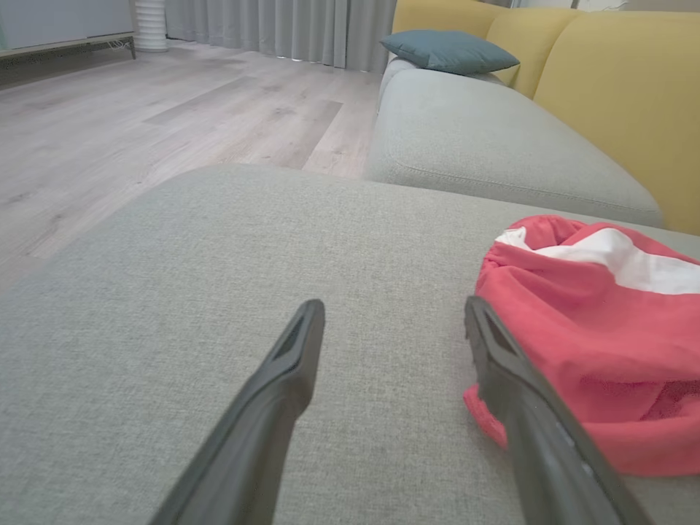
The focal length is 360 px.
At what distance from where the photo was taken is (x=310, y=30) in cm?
333.1

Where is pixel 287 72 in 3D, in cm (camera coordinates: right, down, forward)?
(-47.8, -147.8, 288.7)

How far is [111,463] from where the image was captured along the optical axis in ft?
0.535

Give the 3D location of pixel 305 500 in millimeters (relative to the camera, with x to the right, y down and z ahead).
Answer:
(-19, 104, 153)

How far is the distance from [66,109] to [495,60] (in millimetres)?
1853

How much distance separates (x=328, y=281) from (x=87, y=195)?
3.592 ft

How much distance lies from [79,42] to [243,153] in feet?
5.111

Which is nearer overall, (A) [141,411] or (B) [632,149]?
(A) [141,411]

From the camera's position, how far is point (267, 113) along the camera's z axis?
6.242 feet

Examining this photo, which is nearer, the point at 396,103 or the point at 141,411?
the point at 141,411

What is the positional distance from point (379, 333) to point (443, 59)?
1.565 metres

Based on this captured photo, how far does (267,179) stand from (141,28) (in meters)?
3.157

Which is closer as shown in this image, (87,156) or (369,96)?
(87,156)

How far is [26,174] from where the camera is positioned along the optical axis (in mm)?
1136

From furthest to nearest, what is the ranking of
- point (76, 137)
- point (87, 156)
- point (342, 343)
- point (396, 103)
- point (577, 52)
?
point (76, 137)
point (87, 156)
point (577, 52)
point (396, 103)
point (342, 343)

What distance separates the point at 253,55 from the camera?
3.332 meters

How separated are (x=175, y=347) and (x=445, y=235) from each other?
0.766 feet

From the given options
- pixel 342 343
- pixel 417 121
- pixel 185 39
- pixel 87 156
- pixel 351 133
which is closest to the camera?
pixel 342 343

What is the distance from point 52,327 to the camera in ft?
0.740

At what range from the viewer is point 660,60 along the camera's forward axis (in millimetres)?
720

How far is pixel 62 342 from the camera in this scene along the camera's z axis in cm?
21.7

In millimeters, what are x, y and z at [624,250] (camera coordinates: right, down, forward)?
(179, -8, 212)

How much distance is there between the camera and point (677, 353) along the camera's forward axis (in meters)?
0.163
